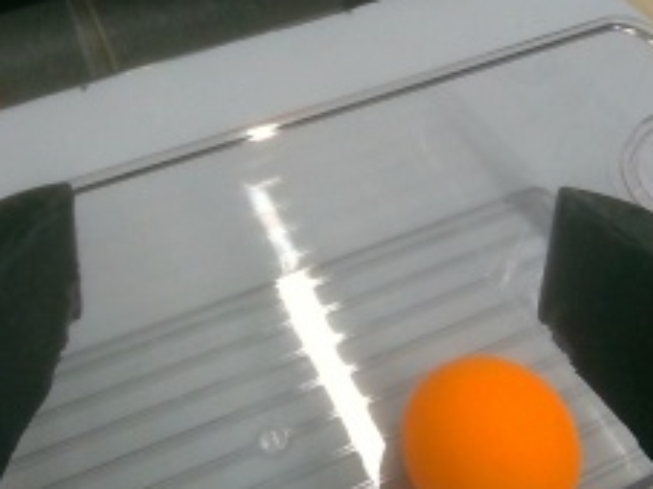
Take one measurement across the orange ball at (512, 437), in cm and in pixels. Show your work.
Physical size ≈ 3.9 cm
Edges: (401, 437), (576, 437)
Size in the image = 576 − 401 = 175 px
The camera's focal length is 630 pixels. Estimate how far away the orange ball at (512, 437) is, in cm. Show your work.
Distance = focal length × physical size / size in the image = 630 × 3.9 / 175 = 14.0 cm
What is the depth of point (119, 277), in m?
0.17
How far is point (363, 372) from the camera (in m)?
0.18
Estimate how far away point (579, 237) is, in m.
0.09
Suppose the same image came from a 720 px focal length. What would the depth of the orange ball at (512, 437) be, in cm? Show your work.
Distance = focal length × physical size / size in the image = 720 × 3.9 / 175 = 16.0 cm
